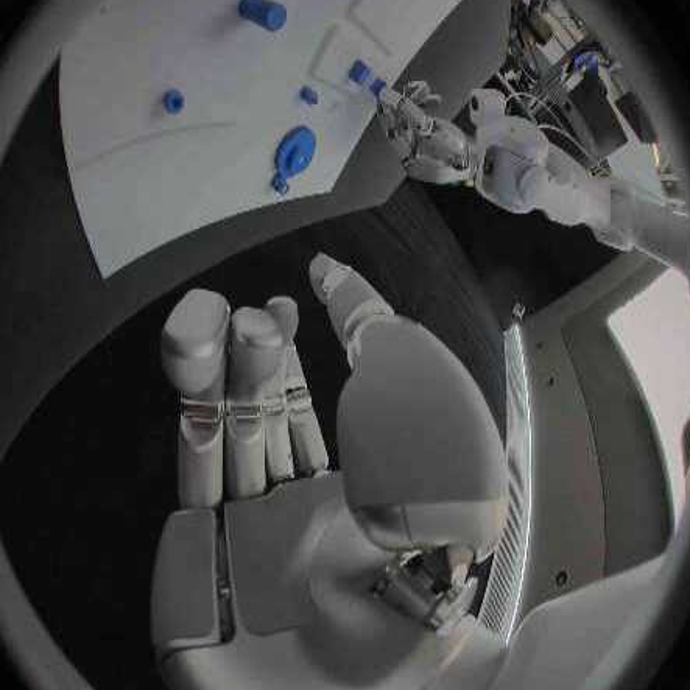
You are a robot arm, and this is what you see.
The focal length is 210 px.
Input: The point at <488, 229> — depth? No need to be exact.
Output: Maybe 206 centimeters.
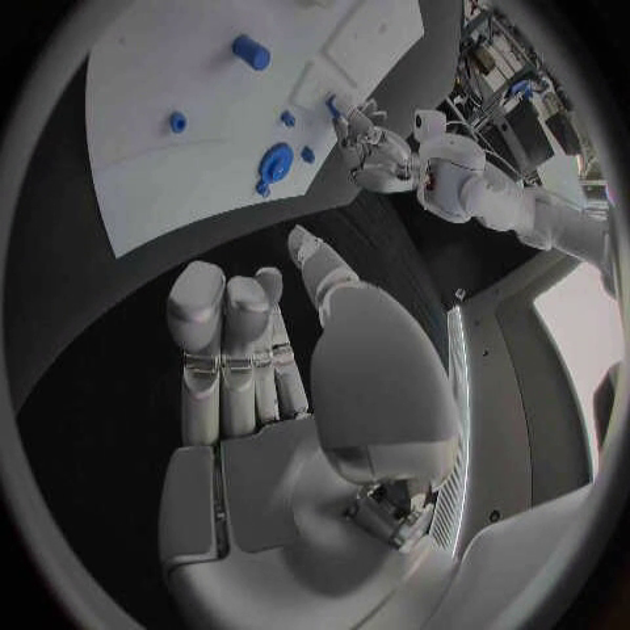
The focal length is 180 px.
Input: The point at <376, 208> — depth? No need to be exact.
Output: Maybe 186 centimeters.
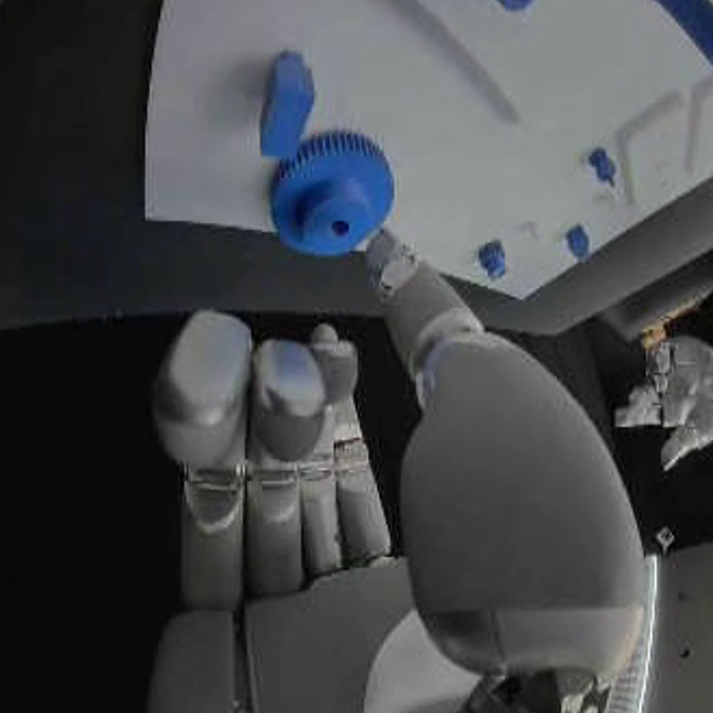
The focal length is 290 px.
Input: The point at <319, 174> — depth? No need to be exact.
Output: Maybe 12 centimeters.
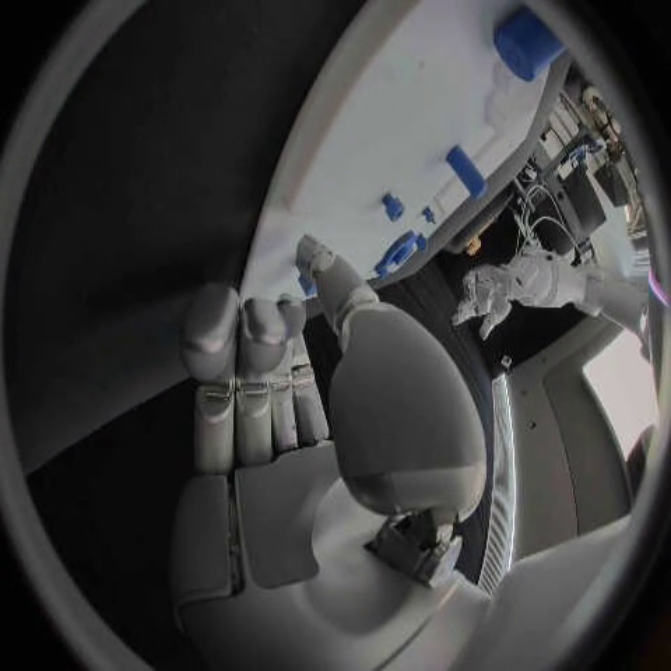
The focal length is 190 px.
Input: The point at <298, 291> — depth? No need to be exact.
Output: Maybe 20 centimeters.
